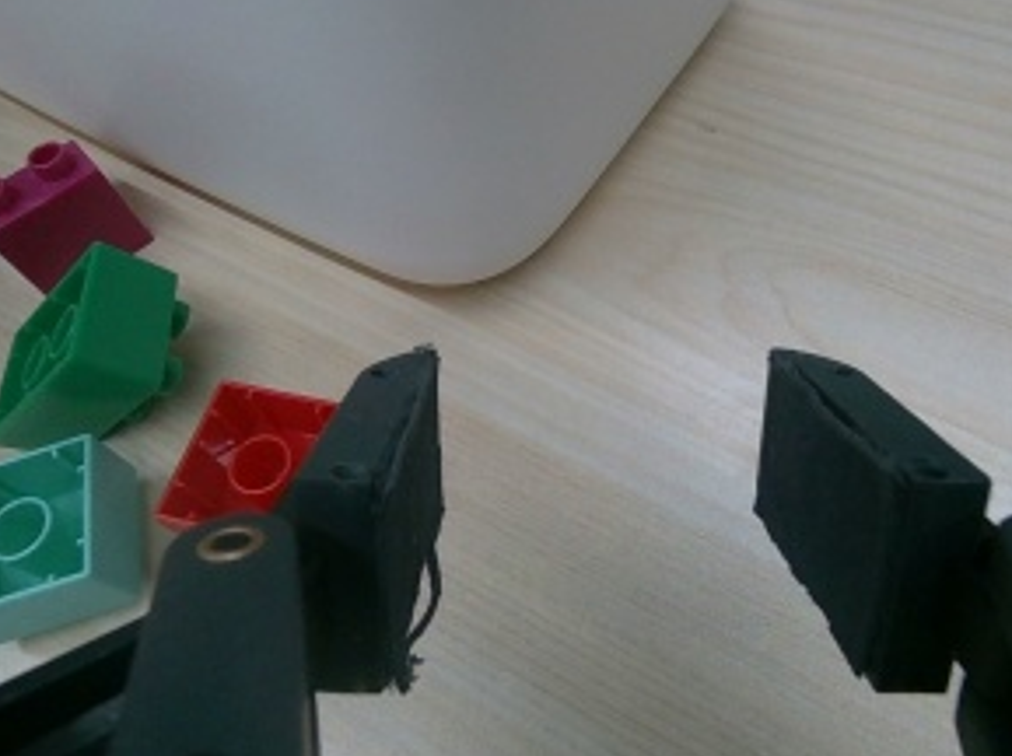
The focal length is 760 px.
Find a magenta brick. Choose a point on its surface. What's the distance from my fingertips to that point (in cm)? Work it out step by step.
Where the fingertips would meet: pixel (598, 400), depth ≈ 11.2 cm
Magenta brick: pixel (40, 211), depth ≈ 18.8 cm
Ahead = object depth - fingertip depth = 18.8 - 11.2 = 7.6 cm
Right of the fingertips ≈ -13.3 cm
Down from the fingertips ≈ -4.3 cm
Total distance = √(ahead² + right² + down²) = √(7.6² + (-13.3)² + (-4.3)²) = 15.9 cm
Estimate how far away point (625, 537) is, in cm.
16.1
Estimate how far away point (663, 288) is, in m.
0.193
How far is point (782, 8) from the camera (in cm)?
24.7
